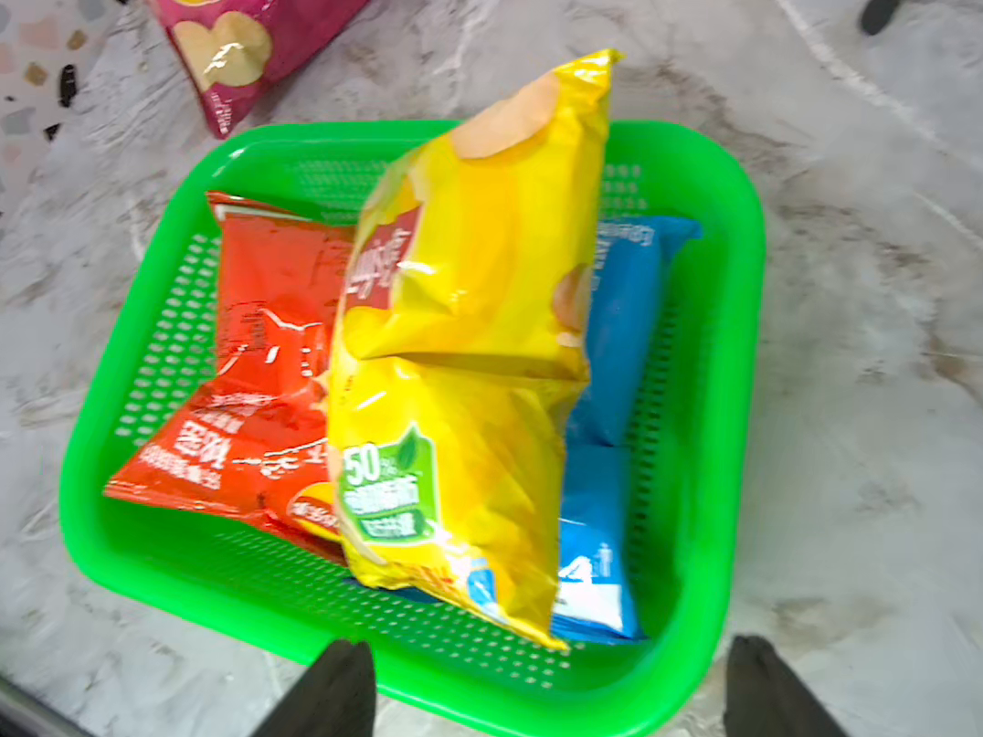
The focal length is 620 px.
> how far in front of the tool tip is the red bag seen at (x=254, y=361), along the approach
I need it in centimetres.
24.4 centimetres
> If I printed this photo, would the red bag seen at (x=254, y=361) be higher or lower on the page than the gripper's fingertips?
Higher
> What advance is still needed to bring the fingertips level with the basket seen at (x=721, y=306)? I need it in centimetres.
18.4 centimetres
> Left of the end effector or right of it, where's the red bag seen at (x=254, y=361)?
Left
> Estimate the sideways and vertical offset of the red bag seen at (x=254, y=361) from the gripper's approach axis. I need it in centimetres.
Left: 17.3 centimetres / down: 9.2 centimetres
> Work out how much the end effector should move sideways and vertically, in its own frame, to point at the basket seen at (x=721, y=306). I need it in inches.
Right: 2.9 inches / down: 1.2 inches
